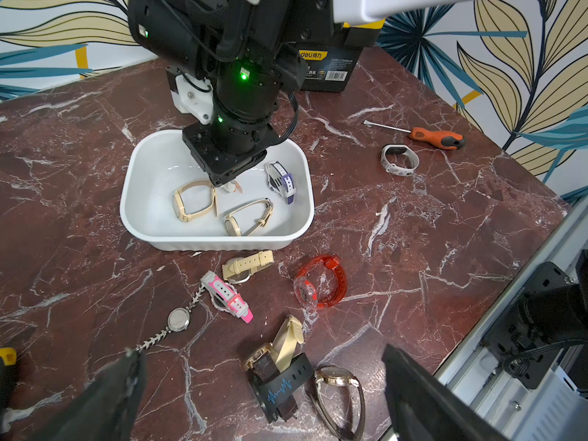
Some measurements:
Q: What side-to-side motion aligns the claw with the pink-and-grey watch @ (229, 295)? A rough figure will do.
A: 0.04 m left.
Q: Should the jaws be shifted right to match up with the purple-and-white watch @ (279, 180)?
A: Yes.
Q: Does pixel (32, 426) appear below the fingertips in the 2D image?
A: Yes.
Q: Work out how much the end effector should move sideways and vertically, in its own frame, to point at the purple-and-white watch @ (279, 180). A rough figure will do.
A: 0.03 m right, then 0.04 m down.
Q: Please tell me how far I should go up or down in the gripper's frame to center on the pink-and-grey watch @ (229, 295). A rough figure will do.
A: 0.12 m down.
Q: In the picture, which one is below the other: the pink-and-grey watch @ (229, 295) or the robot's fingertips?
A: The robot's fingertips.
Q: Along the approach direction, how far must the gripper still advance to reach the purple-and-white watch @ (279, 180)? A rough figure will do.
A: 0.32 m.
